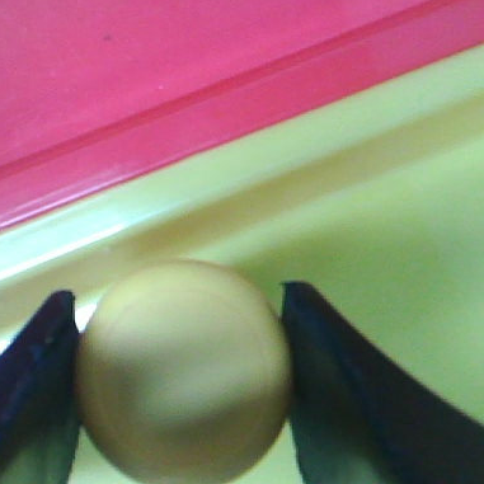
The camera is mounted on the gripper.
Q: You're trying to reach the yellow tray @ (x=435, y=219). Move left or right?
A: right
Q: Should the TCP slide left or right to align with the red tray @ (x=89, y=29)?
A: left
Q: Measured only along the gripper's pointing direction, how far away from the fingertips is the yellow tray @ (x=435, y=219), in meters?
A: approx. 0.078 m
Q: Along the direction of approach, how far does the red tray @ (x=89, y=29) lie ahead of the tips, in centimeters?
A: approx. 11.5 cm
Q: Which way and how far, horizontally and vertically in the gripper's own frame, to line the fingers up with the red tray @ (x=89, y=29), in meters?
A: left by 0.033 m, up by 0.040 m
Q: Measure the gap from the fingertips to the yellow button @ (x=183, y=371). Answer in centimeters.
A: approx. 1.8 cm
